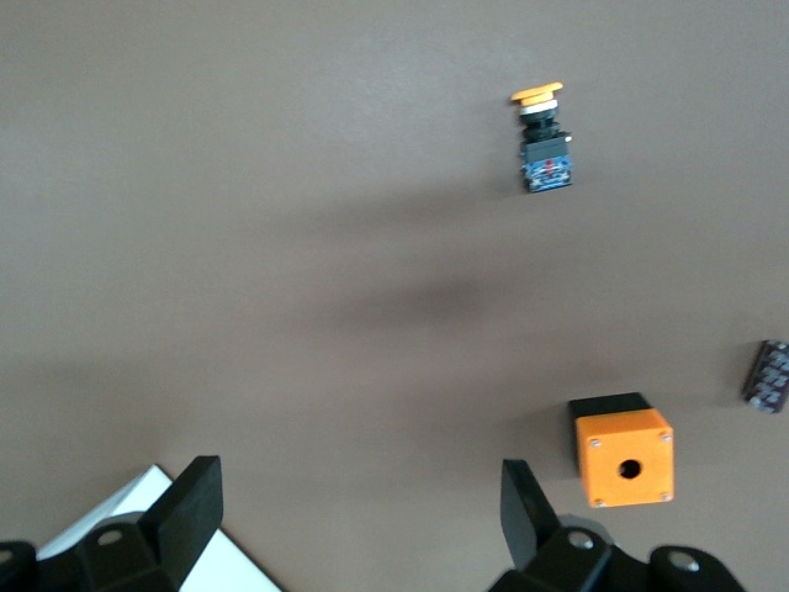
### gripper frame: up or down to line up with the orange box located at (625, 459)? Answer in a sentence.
In the gripper frame, pointing straight at the orange box located at (625, 459) requires the gripper to move down.

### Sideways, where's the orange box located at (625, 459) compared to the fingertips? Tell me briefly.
For the orange box located at (625, 459): 21.5 cm right.

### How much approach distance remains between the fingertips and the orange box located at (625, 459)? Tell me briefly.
24.1 cm or so.

